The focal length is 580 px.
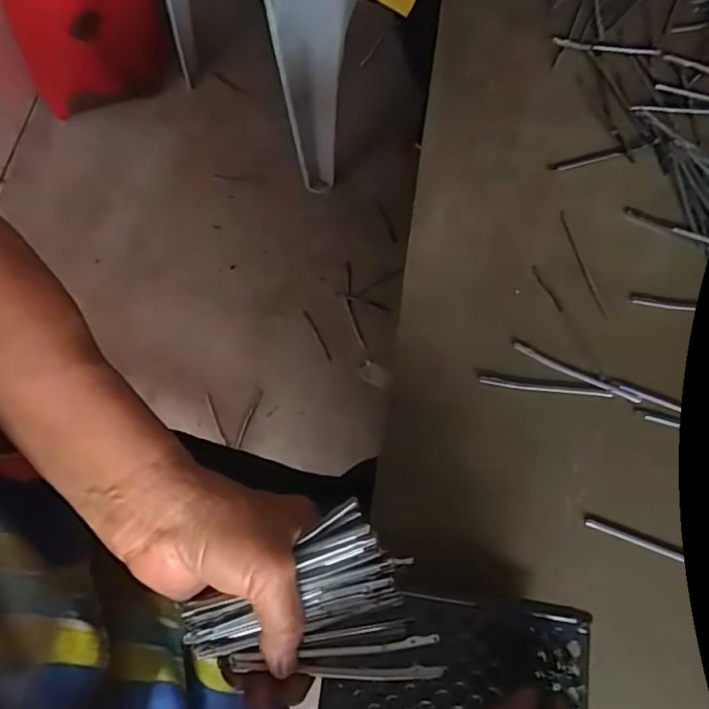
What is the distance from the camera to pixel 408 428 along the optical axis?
45.4 centimetres

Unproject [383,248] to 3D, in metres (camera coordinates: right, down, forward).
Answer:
(0.055, -0.199, 1.085)

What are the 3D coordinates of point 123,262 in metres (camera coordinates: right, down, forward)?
(-0.416, -0.166, 1.041)

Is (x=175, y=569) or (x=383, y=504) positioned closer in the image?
(x=175, y=569)

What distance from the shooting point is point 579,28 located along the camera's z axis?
58.1 centimetres

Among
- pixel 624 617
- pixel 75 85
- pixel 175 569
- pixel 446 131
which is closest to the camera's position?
pixel 175 569

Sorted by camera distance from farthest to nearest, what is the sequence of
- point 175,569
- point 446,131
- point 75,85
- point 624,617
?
point 75,85
point 446,131
point 624,617
point 175,569

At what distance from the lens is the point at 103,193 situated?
1092mm

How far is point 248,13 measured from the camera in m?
1.175

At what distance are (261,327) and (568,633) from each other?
2.479 ft

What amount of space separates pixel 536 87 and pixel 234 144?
0.723 metres

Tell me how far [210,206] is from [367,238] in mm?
305

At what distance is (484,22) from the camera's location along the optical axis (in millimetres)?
596

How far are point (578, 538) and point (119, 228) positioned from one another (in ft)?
3.182

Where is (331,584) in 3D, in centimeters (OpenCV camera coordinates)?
(-1.2, 11.8, 29.7)

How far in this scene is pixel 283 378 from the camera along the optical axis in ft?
3.209

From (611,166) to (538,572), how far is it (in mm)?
367

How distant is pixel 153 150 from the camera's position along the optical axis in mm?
1118

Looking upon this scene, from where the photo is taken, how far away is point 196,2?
119.9 centimetres

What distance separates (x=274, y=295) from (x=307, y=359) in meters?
0.135

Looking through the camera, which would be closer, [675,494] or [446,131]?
[675,494]

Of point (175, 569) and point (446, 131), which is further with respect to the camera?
point (446, 131)

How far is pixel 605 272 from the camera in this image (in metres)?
0.507
